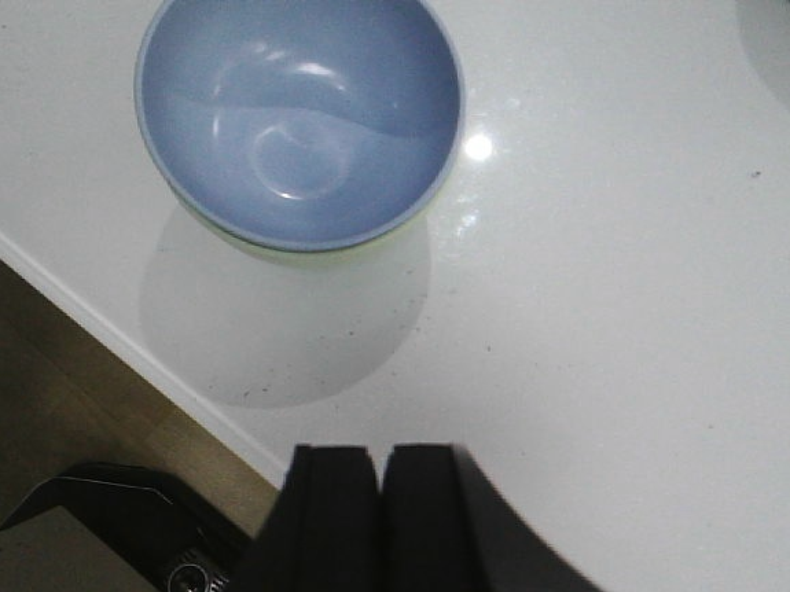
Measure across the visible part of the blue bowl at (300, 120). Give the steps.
Actual size: about 13.0 cm
Edge pixels: (140, 125), (458, 125)
Size in the image = 458 - 140 = 318 px
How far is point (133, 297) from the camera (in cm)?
33.0
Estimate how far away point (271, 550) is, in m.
0.085
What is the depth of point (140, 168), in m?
0.353
